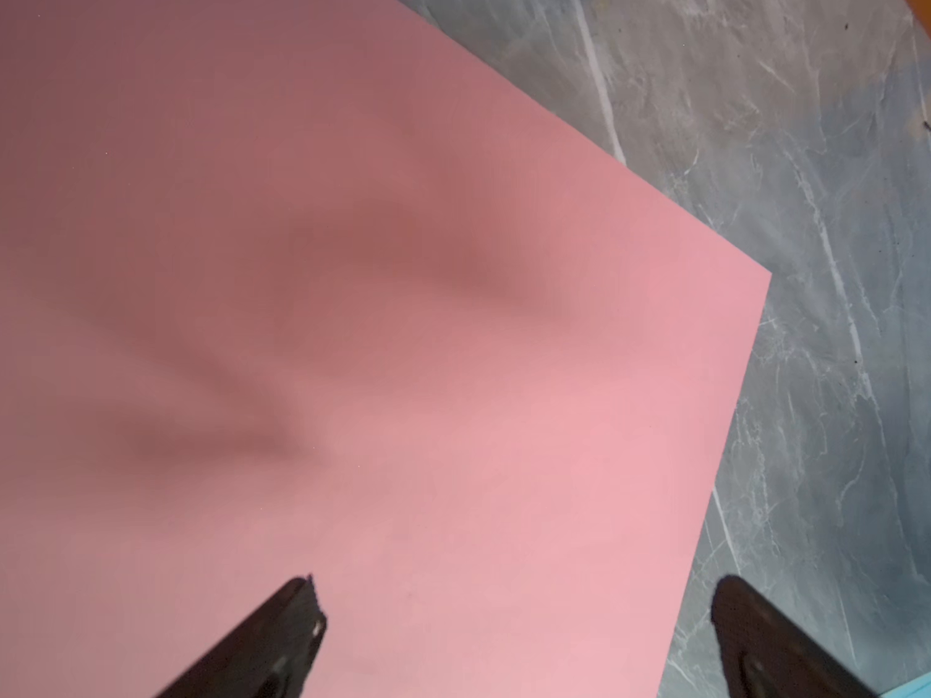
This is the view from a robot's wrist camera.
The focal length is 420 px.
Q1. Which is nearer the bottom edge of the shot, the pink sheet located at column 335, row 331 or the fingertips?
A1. The fingertips

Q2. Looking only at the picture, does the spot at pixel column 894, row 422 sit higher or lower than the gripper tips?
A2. Higher

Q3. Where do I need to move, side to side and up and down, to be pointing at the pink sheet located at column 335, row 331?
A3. Left: 5.5 centimetres, up: 4.0 centimetres

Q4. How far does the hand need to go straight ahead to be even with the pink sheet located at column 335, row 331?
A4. 5.4 centimetres

